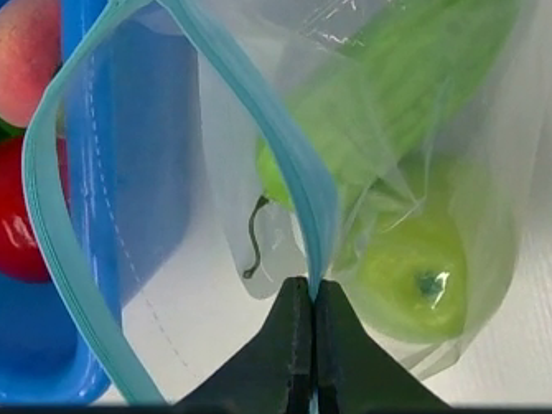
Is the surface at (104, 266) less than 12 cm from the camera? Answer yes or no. no
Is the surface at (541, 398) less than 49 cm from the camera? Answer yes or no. yes
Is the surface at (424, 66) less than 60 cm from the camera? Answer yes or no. yes
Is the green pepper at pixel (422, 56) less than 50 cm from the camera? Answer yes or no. yes
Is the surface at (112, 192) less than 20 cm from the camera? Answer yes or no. no
